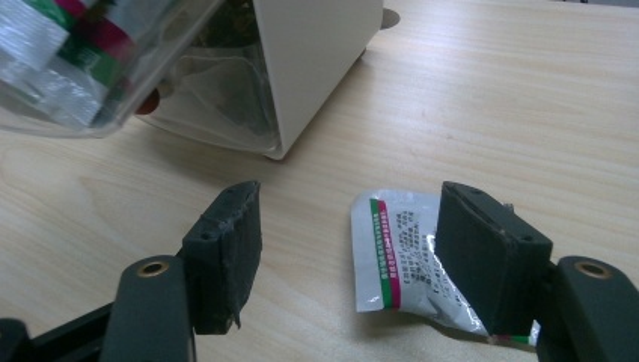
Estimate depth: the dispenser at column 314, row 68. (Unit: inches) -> Somewhere near 6.7 in.
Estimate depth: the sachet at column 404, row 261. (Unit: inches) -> Somewhere near 5.1 in.
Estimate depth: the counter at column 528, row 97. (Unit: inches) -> Somewhere near 8.8 in.
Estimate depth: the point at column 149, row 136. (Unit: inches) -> Somewhere near 8.6 in.
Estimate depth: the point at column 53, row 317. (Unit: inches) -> Somewhere near 5.8 in.
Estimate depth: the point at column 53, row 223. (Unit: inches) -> Somewhere near 7.0 in.
